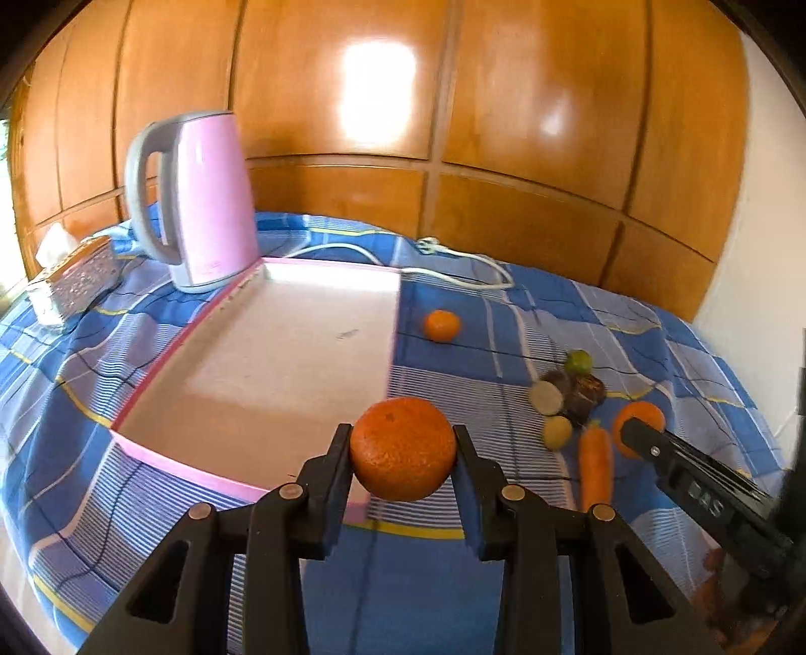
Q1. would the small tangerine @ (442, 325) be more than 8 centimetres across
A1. No

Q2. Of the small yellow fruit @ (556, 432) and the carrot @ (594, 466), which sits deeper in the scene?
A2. The small yellow fruit

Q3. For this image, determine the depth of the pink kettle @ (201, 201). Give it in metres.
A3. 0.283 metres

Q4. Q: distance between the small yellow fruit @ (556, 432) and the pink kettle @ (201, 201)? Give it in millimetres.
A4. 439 millimetres

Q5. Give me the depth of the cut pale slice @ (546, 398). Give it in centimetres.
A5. 24.3 centimetres

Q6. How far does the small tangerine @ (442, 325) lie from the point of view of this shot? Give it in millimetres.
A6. 305 millimetres

